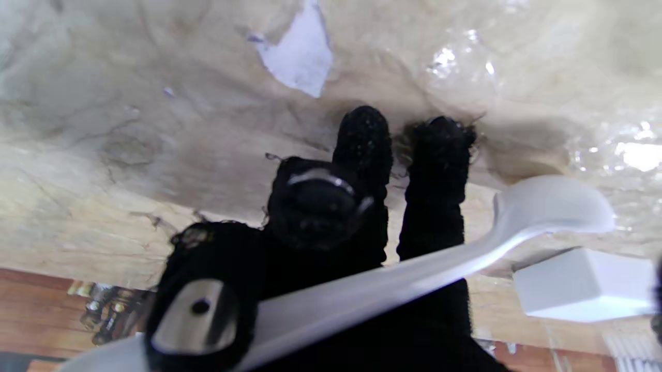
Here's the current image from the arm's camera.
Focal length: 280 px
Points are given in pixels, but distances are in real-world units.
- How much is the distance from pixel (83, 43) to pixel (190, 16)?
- Best guess: 3.6 cm.
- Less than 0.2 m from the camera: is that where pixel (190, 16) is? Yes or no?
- Yes
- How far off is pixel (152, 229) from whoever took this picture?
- Around 19.5 cm.
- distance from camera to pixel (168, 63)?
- It's roughly 8.3 cm from the lens.
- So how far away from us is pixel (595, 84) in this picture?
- I'd say 7.8 cm.
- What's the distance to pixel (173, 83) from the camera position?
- Maybe 8.9 cm.
